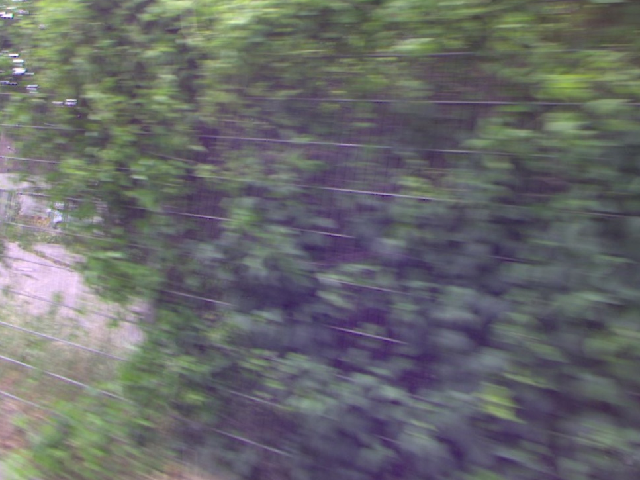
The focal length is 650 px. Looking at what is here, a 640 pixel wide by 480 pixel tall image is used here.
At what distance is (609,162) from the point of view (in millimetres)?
2405

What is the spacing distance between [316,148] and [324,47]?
1.66 feet

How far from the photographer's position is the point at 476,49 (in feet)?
9.08

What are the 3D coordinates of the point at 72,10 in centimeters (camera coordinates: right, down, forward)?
(-128, -114, 325)

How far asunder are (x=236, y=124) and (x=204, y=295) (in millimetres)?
935

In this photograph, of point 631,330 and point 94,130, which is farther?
point 94,130

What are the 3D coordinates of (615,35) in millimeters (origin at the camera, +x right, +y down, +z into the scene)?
(1103, -742, 2523)

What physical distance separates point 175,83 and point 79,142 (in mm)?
690

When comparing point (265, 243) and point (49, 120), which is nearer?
point (265, 243)

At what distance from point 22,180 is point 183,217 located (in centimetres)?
116

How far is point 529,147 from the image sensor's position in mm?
2639

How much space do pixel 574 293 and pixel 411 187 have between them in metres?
0.72

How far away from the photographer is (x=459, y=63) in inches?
116

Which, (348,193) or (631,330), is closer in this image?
(631,330)

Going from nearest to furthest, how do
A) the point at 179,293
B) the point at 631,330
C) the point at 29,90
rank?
the point at 631,330 < the point at 179,293 < the point at 29,90

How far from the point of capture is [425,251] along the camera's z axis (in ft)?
8.93

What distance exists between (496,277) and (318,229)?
2.85ft

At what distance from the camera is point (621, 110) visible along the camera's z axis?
2.30 meters

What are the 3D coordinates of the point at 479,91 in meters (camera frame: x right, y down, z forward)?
(0.65, -0.59, 2.71)

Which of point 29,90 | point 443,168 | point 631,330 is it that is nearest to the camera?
point 631,330

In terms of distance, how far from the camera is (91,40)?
11.2 ft

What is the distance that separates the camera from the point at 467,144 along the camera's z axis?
287cm

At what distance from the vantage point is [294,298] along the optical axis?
9.79ft
